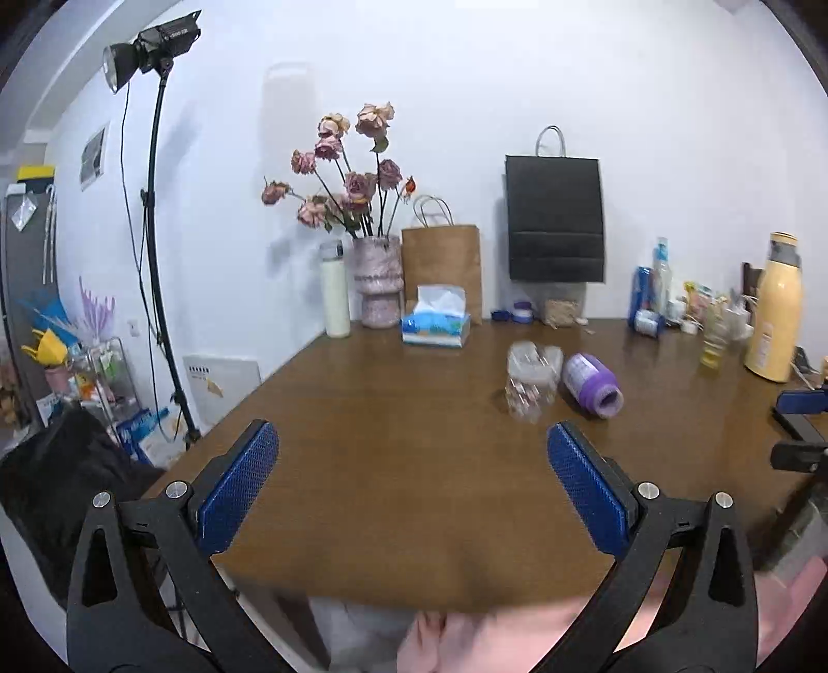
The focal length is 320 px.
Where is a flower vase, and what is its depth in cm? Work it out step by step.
Position in the image: (378, 255)
Edges: (355, 283), (402, 281)
Size in pixels = sqrt((402 - 355)**2 + (283 - 281)**2) = 47 px
True size ~ 12.3 cm
Distance = focal length * true size / size in pixels = 320 * 12.3 / 47 = 83.7 cm
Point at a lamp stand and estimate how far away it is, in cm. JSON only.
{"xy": [176, 384], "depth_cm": 71.8}
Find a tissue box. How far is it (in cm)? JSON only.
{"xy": [420, 328], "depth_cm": 68.8}
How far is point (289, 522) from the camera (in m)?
0.236
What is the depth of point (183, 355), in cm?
110.6
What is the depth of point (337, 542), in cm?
21.9
